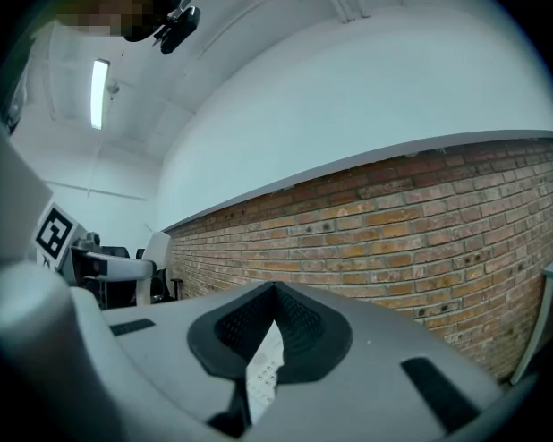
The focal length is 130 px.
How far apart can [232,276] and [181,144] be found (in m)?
2.175

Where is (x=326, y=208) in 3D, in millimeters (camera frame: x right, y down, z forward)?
(226, -59, 590)

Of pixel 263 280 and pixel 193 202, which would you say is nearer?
pixel 263 280

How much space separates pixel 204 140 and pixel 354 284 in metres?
1.641

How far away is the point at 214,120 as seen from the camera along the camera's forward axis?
1.095 meters

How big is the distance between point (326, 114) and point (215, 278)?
4.294 ft

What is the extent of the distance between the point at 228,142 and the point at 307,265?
37.23 inches

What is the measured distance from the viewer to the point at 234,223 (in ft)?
3.063

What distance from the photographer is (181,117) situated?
1659mm

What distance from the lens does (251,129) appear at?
729 mm

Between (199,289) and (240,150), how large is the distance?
1334 millimetres

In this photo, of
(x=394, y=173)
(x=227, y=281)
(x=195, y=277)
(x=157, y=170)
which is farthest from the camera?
(x=157, y=170)

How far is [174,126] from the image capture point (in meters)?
1.786

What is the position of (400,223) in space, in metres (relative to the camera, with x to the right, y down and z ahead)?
(0.477, 0.011, 0.412)

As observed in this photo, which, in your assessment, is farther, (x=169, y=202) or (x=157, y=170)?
(x=157, y=170)

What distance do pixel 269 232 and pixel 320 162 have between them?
1.481 ft

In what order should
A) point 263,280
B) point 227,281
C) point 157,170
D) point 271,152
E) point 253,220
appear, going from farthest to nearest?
point 157,170 > point 227,281 > point 253,220 > point 263,280 > point 271,152

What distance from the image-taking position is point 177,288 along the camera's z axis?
1526mm

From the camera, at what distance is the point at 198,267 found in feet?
3.997

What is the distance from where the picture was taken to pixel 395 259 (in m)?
0.409

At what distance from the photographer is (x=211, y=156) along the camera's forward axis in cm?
98.3

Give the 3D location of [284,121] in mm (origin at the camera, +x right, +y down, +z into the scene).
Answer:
(37, -507, 593)

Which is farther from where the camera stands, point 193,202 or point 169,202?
point 169,202
